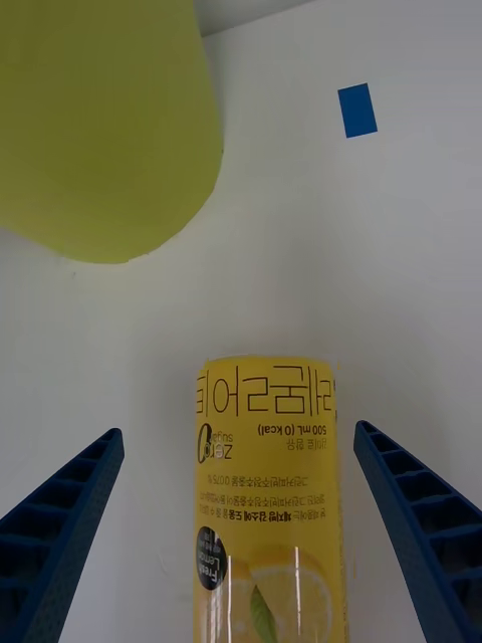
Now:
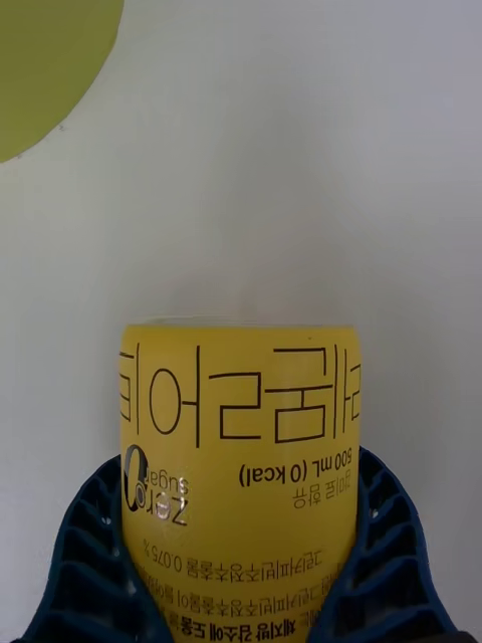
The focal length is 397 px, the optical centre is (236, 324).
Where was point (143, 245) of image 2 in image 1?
[225, 314]
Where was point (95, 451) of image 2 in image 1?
[181, 455]
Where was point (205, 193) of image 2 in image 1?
[268, 283]
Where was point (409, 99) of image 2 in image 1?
[402, 230]
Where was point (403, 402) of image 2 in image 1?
[401, 427]
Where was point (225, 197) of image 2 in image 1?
[281, 286]
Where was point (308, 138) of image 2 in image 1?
[337, 251]
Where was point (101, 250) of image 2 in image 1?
[196, 317]
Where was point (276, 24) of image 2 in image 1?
[317, 182]
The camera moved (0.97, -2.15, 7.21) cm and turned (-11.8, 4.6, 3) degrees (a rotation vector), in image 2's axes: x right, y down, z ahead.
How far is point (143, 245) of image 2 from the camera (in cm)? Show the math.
Same point in image 1: (225, 314)
Lens distortion: small
Corrected for the turn = (225, 314) rotated by (11.8, -4.6, -3) degrees = (189, 232)
Disparity in x = 189 - 143 = 46 px
Pixels from centre = 189 - 236 = -47 px
Depth = (focal length * move right - pixels from centre * move ahead) / disparity = (397 * 0.97 - (-47) * 7.21) / 46 = (385.09 - (-338.87)) / 46 = 723.96 / 46 = 15.7 cm
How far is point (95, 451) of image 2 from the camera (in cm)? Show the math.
Same point in image 1: (181, 455)
Lens distortion: small
Corrected for the turn = (181, 455) rotated by (11.8, -4.6, -3) degrees = (156, 373)
Disparity in y = 373 - 451 = -78 px
Pixels from centre = 373 - 324 = 49 px
Depth = (focal length * move down - pixels from centre * move ahead) / disparity = (397 * (-2.15) - 49 * 7.21) / (-78) = (-853.55 - 353.29) / (-78) = -1206.84 / (-78) = 15.5 cm
